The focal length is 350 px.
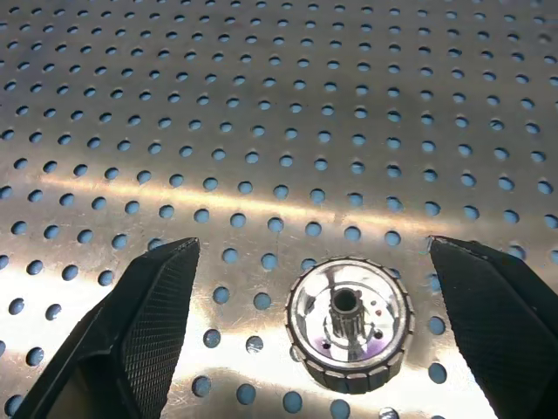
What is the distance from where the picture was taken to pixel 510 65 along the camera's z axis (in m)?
0.226

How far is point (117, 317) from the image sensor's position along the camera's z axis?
6.2cm

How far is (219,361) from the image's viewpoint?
154mm

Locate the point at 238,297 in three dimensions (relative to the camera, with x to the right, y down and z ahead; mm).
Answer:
(-17, 42, 165)

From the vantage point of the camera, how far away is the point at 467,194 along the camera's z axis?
0.185 meters

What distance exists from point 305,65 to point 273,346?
0.178 m

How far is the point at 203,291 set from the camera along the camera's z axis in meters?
0.167

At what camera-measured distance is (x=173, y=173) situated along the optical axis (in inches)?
7.74

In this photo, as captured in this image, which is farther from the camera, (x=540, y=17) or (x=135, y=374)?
(x=540, y=17)

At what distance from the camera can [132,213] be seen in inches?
7.33

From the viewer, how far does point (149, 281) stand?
0.071m

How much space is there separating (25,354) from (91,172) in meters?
0.098

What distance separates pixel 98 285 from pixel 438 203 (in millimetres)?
180

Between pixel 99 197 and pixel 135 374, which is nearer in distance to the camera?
pixel 135 374

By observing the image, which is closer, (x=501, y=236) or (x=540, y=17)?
(x=501, y=236)

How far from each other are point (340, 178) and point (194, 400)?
130 millimetres

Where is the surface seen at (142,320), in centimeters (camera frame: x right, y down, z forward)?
(-2.5, 2.1, 6.5)

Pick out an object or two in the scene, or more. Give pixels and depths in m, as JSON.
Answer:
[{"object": "steel tray", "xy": [280, 105], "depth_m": 0.215}, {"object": "roller", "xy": [350, 325], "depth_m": 0.126}]
